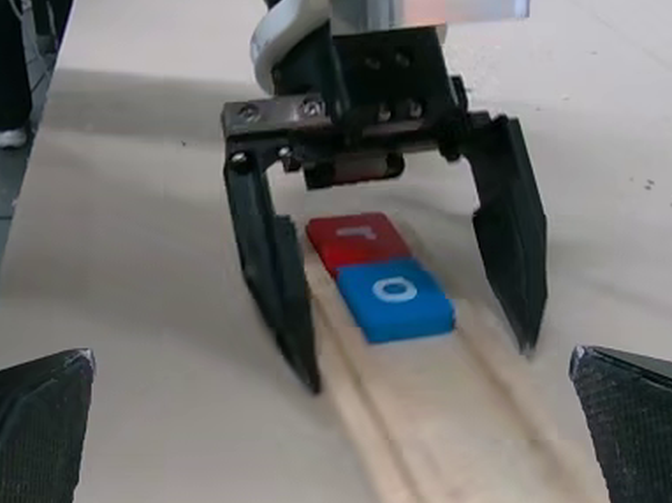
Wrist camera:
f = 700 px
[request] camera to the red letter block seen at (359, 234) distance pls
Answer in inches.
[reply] 10.1 inches
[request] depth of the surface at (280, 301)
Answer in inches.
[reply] 7.9 inches
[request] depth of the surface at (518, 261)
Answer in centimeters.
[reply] 22.2 centimeters
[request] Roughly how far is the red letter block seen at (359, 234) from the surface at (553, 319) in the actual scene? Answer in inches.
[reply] 2.8 inches
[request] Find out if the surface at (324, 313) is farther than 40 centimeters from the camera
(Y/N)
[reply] N
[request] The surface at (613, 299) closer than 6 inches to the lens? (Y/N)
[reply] N
